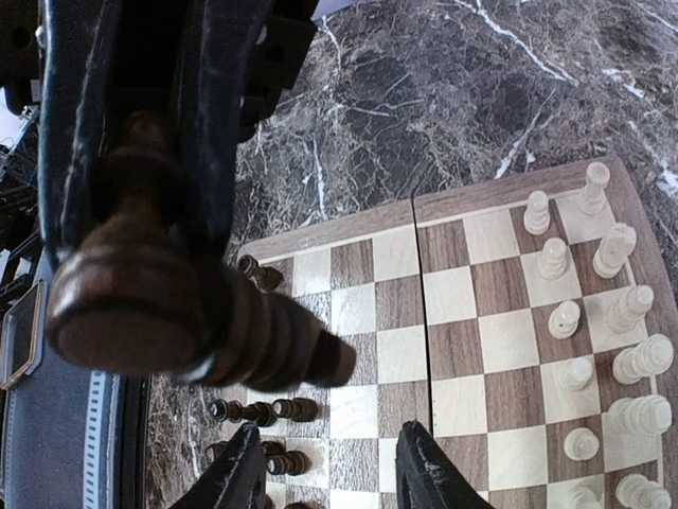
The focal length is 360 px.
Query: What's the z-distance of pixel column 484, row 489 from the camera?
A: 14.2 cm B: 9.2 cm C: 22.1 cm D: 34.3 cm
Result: A
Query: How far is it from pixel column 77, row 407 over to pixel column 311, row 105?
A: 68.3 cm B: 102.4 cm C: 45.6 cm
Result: C
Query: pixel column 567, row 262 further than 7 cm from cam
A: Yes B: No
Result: A
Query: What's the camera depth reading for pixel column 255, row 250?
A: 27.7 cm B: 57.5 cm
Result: A
